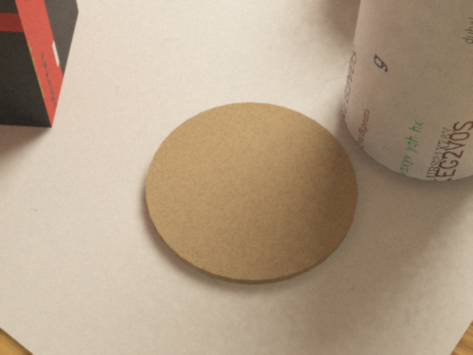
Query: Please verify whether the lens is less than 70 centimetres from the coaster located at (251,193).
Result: Yes
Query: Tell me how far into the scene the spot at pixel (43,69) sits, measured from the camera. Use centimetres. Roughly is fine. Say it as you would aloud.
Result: Thirty-four centimetres
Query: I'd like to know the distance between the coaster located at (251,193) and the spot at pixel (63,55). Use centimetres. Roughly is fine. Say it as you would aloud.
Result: Eleven centimetres
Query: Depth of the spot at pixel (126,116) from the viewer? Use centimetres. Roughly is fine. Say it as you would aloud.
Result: Thirty-seven centimetres
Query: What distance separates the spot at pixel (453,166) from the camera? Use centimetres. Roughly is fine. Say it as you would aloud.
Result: Thirty-four centimetres
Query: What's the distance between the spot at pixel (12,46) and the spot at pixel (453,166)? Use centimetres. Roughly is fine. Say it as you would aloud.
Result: Eighteen centimetres
